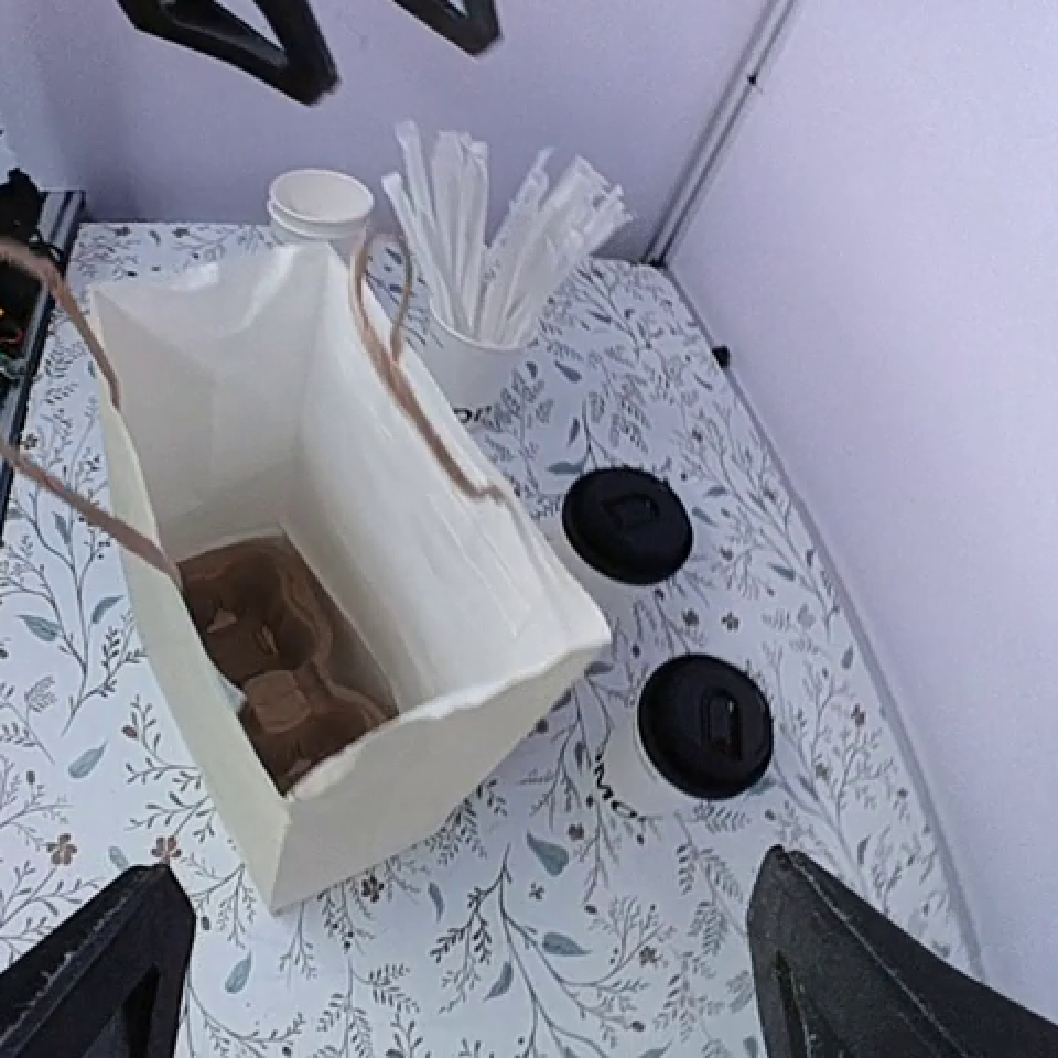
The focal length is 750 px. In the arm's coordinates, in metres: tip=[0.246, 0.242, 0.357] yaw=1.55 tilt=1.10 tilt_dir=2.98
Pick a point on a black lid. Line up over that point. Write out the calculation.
Black lid: pixel (624, 523)
Where the gripper would land: (303, 980)
Offset right in the picture ~ 0.169 m
Offset up in the picture ~ 0.261 m
Picture right, in the arm's axes = (cos(yaw), sin(yaw)) = (cos(1.55), sin(1.55)) = (0.021, 1.000)
Picture up, in the arm's axes = (-sin(yaw), cos(yaw)) = (-1.000, 0.021)
Move = offset right * picture right + offset up * picture up = 0.169 * (0.021, 1.000) + 0.261 * (-1.000, 0.021) = (-0.257, 0.174) m
Target = tip + move = (0.246, 0.242) + (-0.257, 0.174) = (-0.011, 0.416) m
Distance to move = sqrt((-0.257)**2 + 0.174**2) = 0.310 m
Lined up before the move (within 0.02 m)? 0.310 >= 0.02, so no
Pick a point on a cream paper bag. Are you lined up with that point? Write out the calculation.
Cream paper bag: pixel (267, 424)
Where the gripper would land: (303, 980)
Offset right in the picture ~ -0.051 m
Offset up in the picture ~ 0.254 m
Picture right, in the arm's axes = (cos(yaw), sin(yaw)) = (cos(1.55), sin(1.55)) = (0.021, 1.000)
Picture up, in the arm's axes = (-sin(yaw), cos(yaw)) = (-1.000, 0.021)
Move = offset right * picture right + offset up * picture up = -0.051 * (0.021, 1.000) + 0.254 * (-1.000, 0.021) = (-0.255, -0.046) m
Target = tip + move = (0.246, 0.242) + (-0.255, -0.046) = (-0.009, 0.196) m
Distance to move = sqrt((-0.255)**2 + (-0.046)**2) = 0.259 m
Lined up (within 0.02 m)? 0.259 >= 0.02, so no
